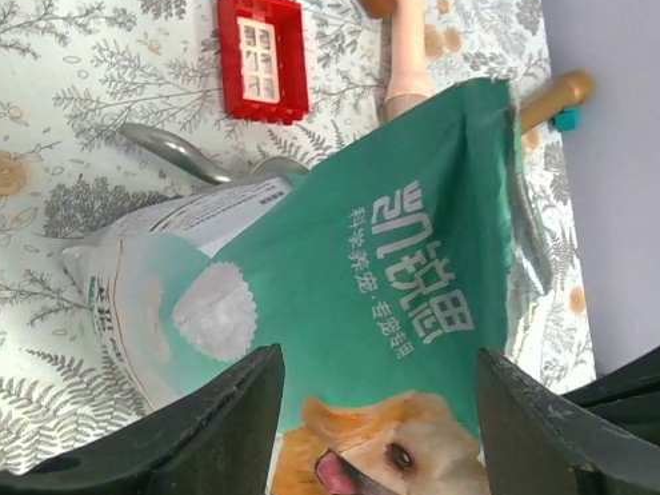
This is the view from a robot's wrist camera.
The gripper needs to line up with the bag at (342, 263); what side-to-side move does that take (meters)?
Left by 0.013 meters.
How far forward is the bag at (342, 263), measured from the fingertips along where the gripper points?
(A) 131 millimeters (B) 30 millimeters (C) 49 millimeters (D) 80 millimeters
C
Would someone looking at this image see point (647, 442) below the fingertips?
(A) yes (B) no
A
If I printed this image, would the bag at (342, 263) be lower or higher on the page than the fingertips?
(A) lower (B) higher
B
